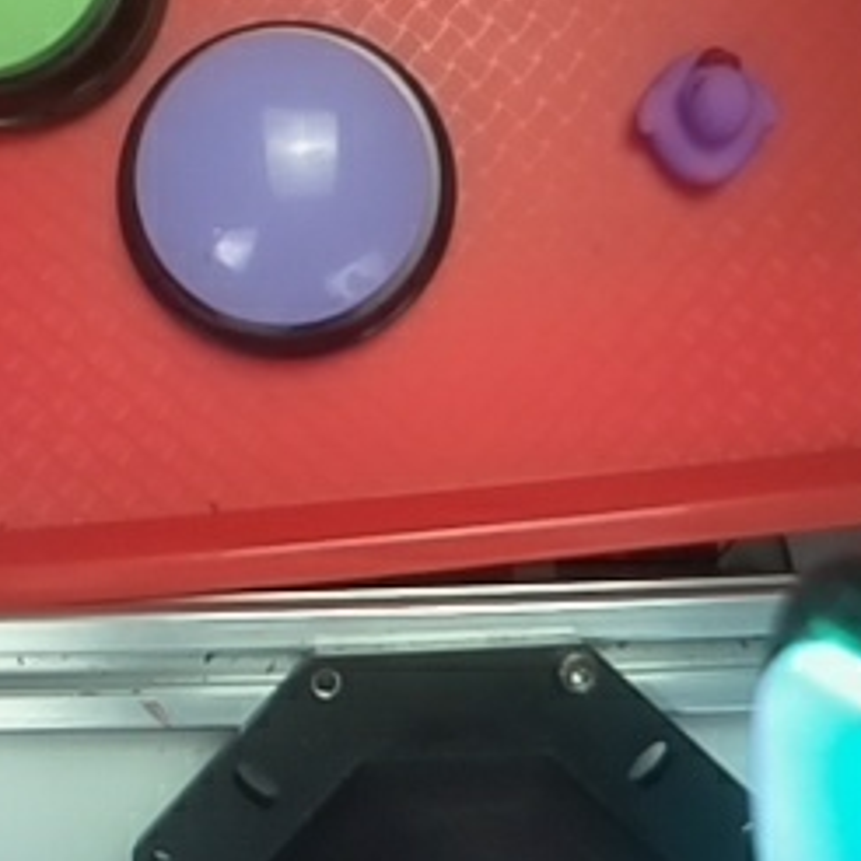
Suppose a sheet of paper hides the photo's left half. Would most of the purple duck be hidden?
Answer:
no
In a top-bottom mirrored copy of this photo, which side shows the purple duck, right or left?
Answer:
right
